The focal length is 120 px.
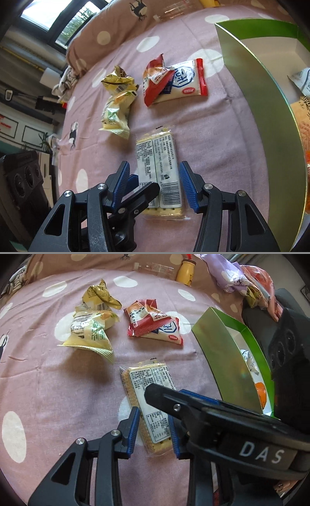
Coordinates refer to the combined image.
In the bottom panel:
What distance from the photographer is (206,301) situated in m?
0.37

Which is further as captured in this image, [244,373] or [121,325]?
[121,325]

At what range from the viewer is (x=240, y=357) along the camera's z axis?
14.6cm

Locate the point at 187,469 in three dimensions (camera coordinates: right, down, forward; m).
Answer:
(0.042, 0.119, 0.122)

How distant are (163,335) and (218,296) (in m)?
0.63

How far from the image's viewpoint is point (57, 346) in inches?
4.82

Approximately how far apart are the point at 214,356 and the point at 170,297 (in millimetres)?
209

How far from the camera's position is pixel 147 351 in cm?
17.1

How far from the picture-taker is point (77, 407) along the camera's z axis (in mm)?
111

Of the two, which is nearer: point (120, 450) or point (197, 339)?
point (120, 450)

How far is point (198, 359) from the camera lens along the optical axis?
205 millimetres

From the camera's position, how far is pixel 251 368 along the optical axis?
0.22 meters

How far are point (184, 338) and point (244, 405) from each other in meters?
0.16

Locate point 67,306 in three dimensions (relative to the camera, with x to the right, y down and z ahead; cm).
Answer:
(-16.8, -14.1, 14.4)

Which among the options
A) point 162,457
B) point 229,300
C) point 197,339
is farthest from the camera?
point 229,300

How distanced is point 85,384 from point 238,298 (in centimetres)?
92.7

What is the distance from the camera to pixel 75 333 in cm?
10.8
